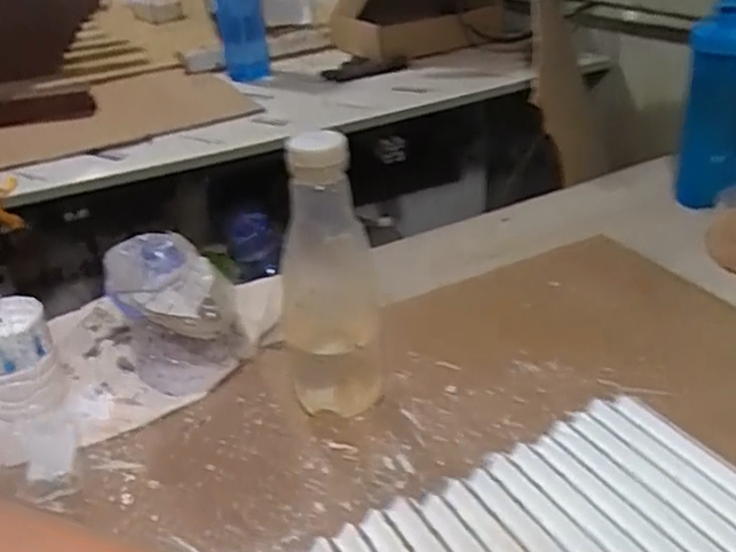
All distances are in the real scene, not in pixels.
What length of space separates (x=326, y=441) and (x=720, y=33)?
0.567 m

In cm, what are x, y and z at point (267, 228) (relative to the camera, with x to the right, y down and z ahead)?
(-22.8, -10.7, 156.9)

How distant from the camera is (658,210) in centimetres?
87.0

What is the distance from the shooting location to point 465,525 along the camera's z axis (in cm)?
43.0

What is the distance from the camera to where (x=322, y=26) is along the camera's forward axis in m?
2.153

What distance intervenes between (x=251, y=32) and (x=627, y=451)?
1472 millimetres

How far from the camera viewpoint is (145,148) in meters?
1.333

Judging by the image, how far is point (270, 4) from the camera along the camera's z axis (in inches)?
101.12

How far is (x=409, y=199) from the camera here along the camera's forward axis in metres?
1.890

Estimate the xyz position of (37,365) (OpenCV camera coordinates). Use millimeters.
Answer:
(-277, 75, 573)

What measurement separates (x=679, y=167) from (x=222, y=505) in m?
0.653

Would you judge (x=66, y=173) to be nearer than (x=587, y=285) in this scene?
No

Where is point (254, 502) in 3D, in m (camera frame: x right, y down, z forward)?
(-0.081, 0.161, 0.496)

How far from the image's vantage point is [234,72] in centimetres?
200.5

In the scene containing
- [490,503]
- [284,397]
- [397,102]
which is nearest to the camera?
[490,503]

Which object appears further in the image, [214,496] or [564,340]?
[564,340]

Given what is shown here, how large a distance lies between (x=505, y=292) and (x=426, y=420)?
7.76 inches

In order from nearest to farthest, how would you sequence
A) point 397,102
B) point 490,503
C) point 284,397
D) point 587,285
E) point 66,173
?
1. point 490,503
2. point 284,397
3. point 587,285
4. point 66,173
5. point 397,102

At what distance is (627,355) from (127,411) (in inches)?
16.66

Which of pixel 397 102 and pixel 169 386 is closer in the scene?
pixel 169 386

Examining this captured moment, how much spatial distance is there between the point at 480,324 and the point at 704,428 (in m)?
0.200

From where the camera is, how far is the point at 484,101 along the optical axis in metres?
1.504

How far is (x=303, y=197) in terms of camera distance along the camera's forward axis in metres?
0.495
